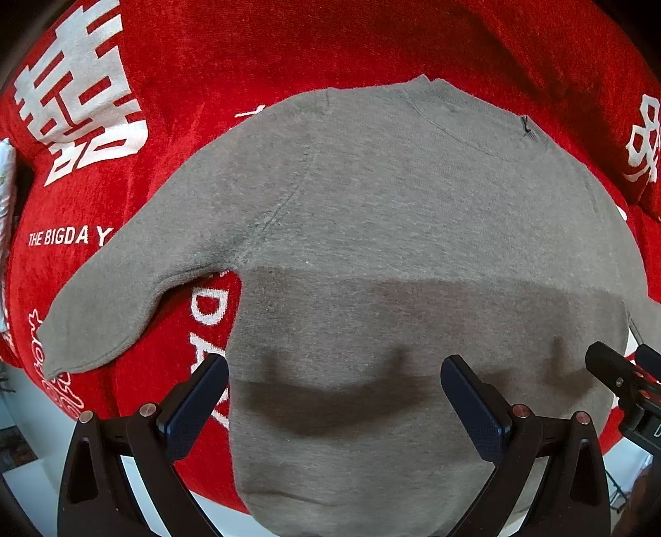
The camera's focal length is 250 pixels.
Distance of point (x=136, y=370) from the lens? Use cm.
16.6 cm
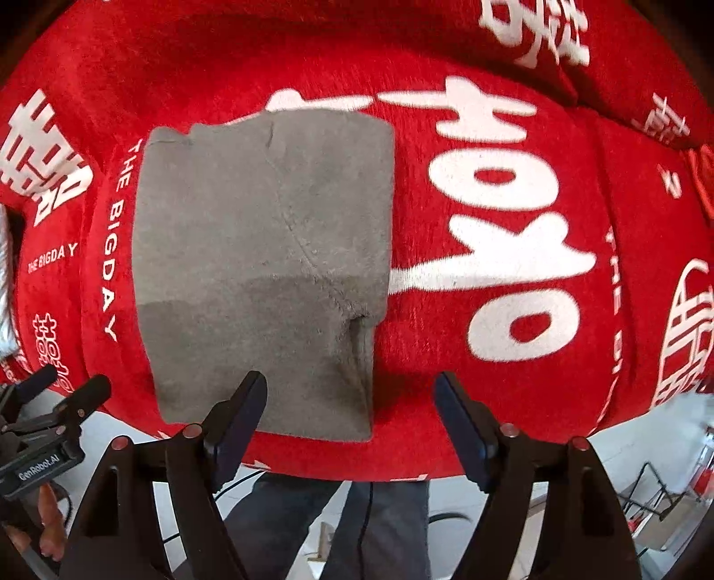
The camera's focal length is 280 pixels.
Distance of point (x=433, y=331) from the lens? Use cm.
21.1 cm
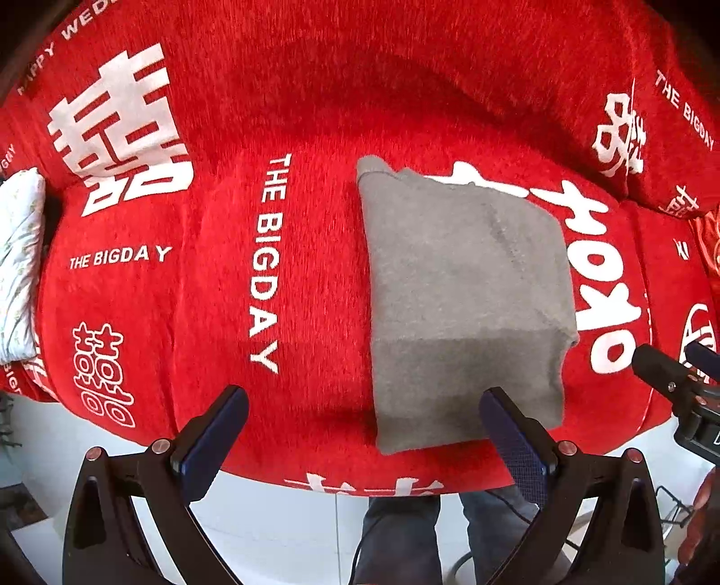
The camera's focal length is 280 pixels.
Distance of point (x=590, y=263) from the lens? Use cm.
29.9 cm
